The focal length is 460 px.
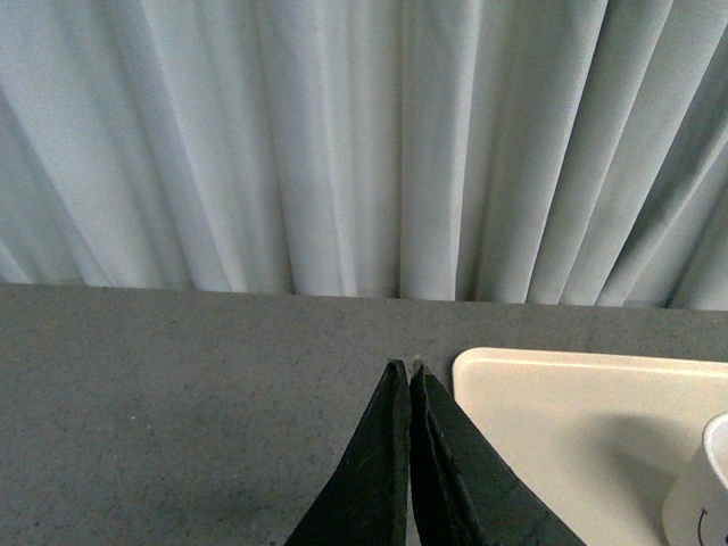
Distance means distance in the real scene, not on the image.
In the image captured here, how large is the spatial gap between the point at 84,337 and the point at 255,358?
200 mm

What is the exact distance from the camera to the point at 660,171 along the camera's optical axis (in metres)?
0.432

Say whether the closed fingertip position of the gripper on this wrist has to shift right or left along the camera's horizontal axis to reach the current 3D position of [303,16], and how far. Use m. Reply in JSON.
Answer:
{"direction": "left", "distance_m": 0.058}

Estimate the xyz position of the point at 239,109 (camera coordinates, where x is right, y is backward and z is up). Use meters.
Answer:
(-0.127, -0.462, 0.174)

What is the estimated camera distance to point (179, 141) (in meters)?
0.444

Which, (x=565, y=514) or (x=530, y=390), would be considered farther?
(x=530, y=390)

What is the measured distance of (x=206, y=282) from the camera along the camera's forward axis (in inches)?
22.41

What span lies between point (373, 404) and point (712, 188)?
1.702 feet

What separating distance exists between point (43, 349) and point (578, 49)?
58.5 centimetres

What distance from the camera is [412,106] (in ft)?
1.391

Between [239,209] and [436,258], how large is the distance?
232 mm

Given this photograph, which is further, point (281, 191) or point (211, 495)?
point (281, 191)

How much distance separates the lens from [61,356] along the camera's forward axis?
46.9 centimetres

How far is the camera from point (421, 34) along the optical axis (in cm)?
38.1

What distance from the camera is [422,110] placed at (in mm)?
417

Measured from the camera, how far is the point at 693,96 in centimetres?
36.8

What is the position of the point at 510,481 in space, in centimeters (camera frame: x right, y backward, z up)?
(2.1, -6.5, -2.9)

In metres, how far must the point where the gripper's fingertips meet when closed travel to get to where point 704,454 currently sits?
0.272

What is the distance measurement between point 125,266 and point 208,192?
17.6 cm

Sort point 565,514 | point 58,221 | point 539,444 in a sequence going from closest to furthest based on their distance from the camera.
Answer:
point 565,514 < point 539,444 < point 58,221

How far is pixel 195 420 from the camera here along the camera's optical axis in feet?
1.295

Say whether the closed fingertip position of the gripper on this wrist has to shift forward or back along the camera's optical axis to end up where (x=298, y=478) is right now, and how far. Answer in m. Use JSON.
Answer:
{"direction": "forward", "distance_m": 0.242}

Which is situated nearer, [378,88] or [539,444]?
[539,444]

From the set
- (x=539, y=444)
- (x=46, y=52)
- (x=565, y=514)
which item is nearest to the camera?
(x=565, y=514)

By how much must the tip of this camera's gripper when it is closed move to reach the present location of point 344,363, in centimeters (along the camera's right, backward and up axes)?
(-2.8, -35.6, -6.3)

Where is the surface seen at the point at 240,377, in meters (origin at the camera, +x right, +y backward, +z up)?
(-0.119, -0.441, -0.095)

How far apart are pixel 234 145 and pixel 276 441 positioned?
1.001 feet
